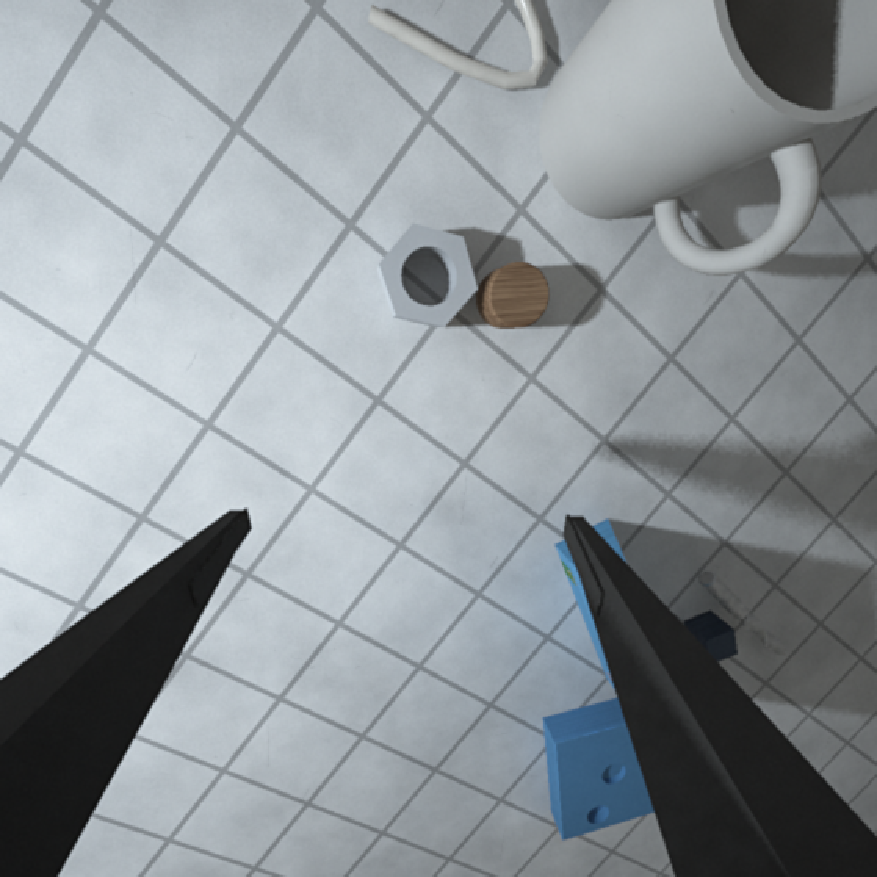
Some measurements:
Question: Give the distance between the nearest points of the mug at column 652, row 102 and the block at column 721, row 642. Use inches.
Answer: Roughly 8.5 in

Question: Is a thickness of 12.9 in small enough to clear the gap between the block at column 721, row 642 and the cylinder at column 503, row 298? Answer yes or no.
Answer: No

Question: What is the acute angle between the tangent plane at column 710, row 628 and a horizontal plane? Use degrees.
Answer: Roughly 89 degrees

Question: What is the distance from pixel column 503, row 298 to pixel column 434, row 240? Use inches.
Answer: Roughly 1.5 in

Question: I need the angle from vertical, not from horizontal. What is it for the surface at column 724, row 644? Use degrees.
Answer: Roughly 89 degrees

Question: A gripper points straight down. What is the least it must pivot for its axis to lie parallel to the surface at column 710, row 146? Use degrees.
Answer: Roughly 0 degrees

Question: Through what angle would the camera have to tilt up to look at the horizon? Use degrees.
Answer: Roughly 73 degrees

